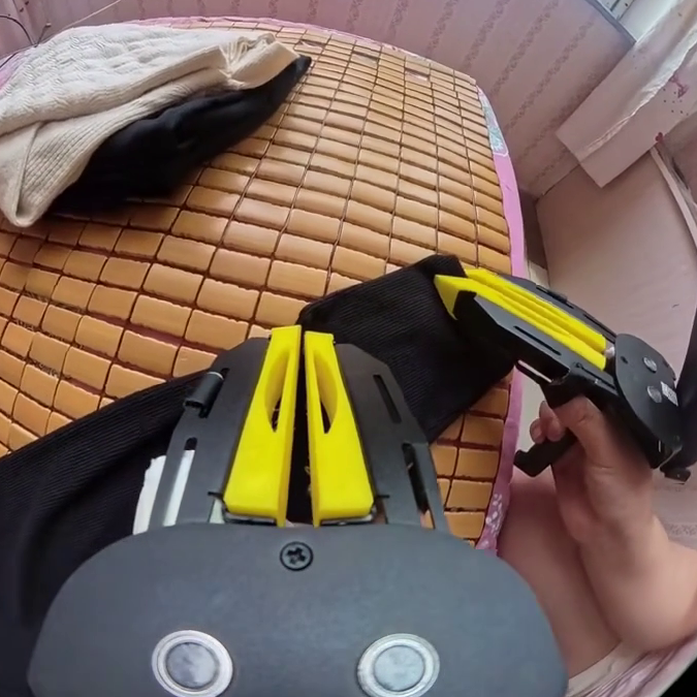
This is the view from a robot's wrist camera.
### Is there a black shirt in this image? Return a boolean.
true

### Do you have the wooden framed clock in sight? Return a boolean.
false

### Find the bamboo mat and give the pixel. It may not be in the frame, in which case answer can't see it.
(222,235)

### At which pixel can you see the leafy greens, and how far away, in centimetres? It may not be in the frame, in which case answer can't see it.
can't see it

